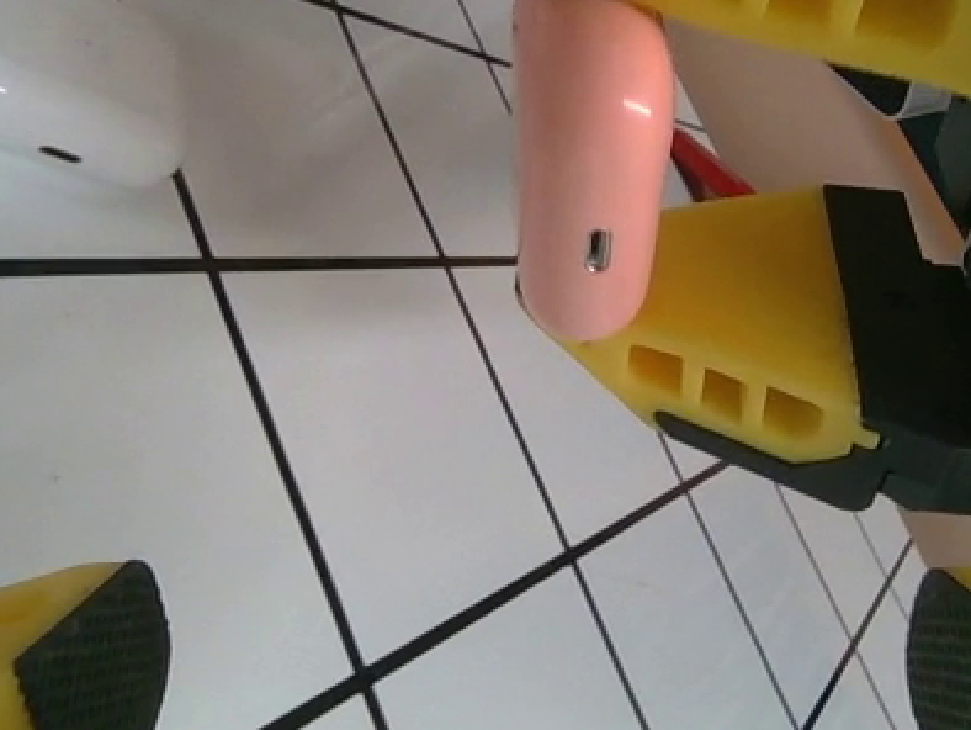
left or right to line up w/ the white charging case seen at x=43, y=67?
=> left
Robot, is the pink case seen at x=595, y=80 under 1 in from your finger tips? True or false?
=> false
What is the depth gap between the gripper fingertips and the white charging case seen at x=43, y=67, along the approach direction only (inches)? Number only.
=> 4.7
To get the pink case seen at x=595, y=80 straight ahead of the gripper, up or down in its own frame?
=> up
